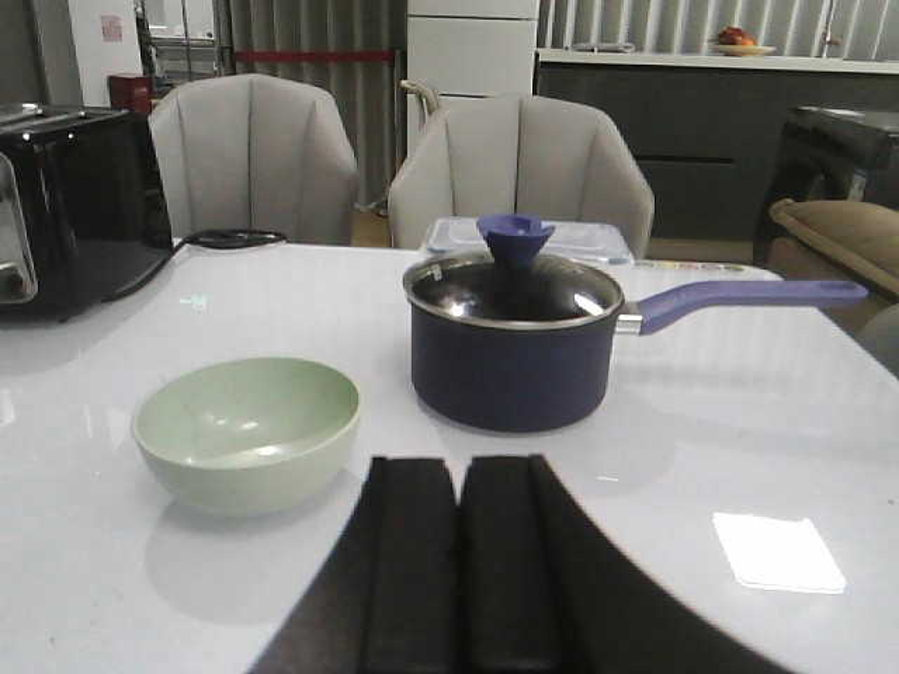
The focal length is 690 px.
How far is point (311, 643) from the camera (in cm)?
7.1
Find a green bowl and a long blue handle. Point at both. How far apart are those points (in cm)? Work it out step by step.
Green bowl: at (242, 435), depth ~ 48.7 cm
Long blue handle: at (660, 309), depth ~ 53.3 cm
Gap in the image plane ~ 32.1 cm
Depth gap = 53.3 - 48.7 = 4.6 cm
Distance = sqrt(gap in the image plane**2 + depth gap**2) = sqrt(32.1**2 + 4.6**2) = 32.4 cm
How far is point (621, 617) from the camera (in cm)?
7.4
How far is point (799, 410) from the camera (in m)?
0.562
